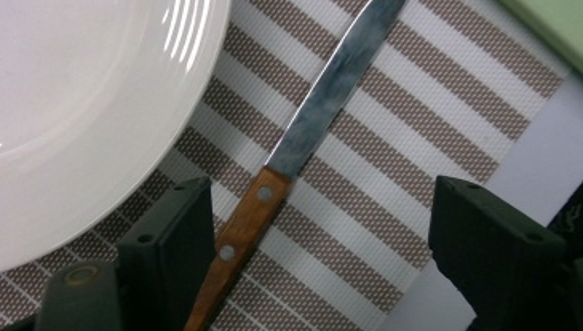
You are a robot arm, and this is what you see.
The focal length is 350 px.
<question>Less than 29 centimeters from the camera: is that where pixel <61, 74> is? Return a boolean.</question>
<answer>True</answer>
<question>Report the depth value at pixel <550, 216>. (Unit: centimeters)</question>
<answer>14.6 centimeters.</answer>
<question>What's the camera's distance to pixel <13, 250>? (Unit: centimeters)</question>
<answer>11.8 centimeters.</answer>
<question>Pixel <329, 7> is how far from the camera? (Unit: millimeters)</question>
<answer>150 millimeters.</answer>
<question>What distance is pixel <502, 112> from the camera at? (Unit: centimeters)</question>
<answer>14.8 centimeters.</answer>
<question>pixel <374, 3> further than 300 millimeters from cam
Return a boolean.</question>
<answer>False</answer>
